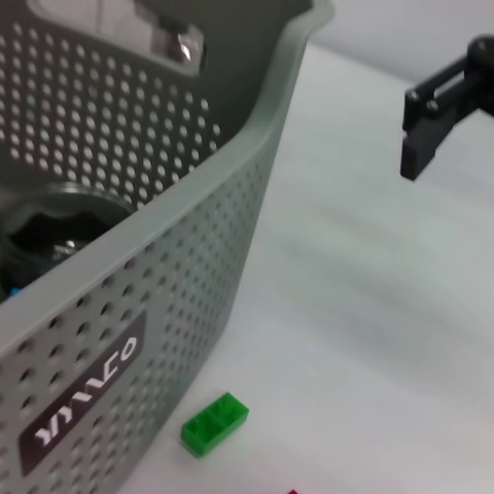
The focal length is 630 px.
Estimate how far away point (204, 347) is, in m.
0.310
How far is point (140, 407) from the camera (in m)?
0.245
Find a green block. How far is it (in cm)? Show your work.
Location: (214, 424)
Opposite edges: (184, 447), (239, 401)
Apparent size = sqrt((239 - 184)^2 + (447 - 401)^2) = 72 px
Physical size: about 3.5 cm
Distance from the camera = focal length * physical size / apparent size = 630 * 3.5 / 72 = 30.6 cm
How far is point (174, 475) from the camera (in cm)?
28.8
